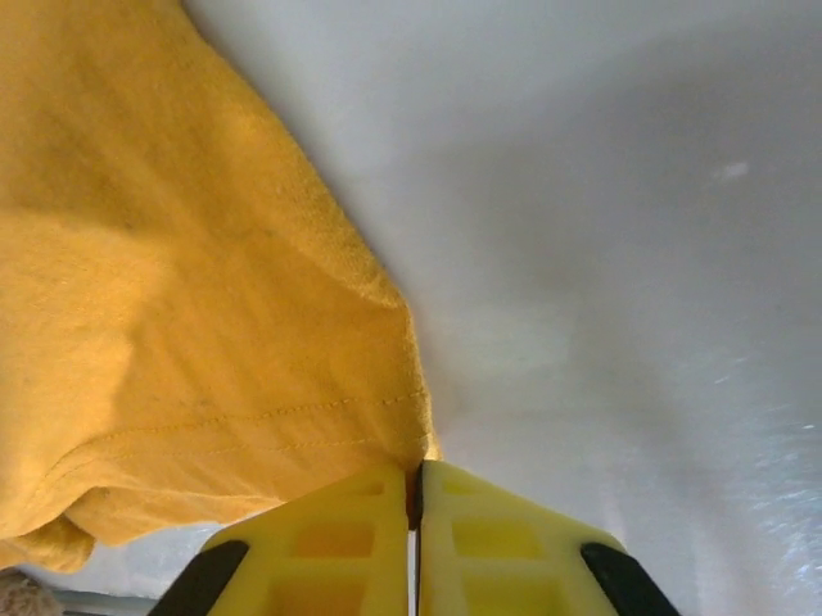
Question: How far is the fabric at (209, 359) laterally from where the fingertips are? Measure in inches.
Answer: 1.7 in to the left

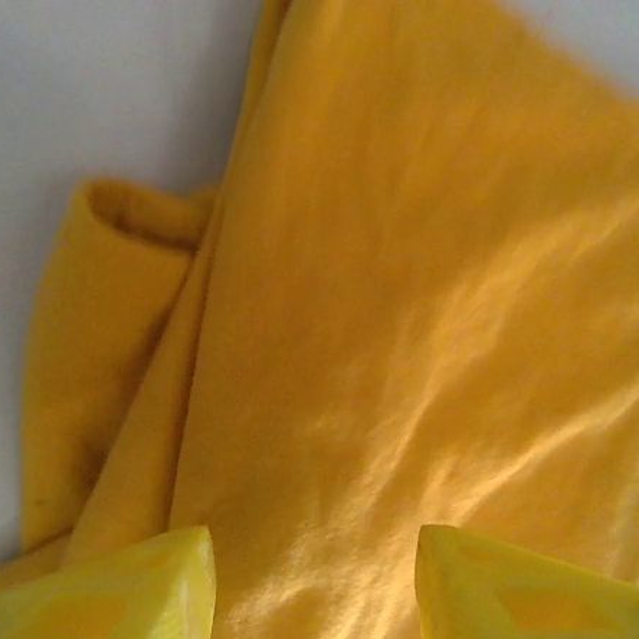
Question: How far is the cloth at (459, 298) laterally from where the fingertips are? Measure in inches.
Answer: 1.3 in to the right

